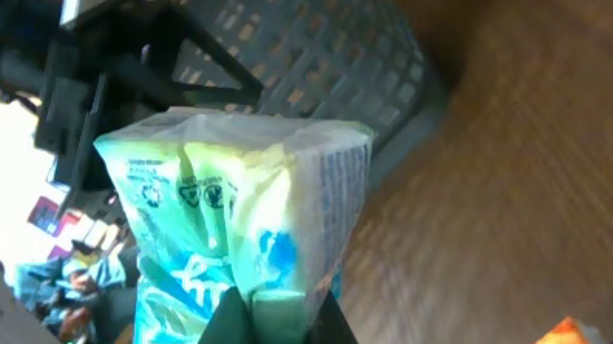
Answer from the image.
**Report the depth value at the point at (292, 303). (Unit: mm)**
84 millimetres

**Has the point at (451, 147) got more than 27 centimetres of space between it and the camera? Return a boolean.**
true

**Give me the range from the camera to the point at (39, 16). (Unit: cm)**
24 centimetres

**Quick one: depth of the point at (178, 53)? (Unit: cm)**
32 centimetres

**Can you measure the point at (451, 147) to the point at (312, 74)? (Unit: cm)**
15 centimetres

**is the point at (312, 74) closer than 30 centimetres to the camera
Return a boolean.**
false

